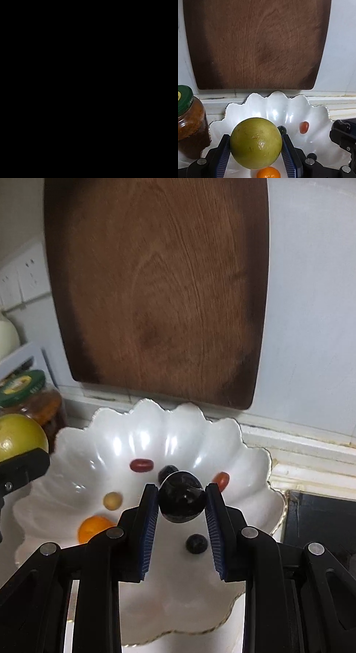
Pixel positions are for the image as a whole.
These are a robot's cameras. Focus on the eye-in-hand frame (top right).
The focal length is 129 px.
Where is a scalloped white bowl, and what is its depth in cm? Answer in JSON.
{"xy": [317, 142], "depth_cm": 26.6}
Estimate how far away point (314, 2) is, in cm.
15.4
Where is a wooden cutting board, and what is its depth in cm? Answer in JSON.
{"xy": [256, 31], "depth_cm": 19.7}
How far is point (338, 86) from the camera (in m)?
0.321
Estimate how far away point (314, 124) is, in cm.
28.5
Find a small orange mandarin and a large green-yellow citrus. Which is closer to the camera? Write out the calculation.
Small orange mandarin: pixel (268, 177), depth ≈ 18.8 cm
Large green-yellow citrus: pixel (255, 143), depth ≈ 9.3 cm
Compare the depths: 9.3 < 18.8
Closer: large green-yellow citrus
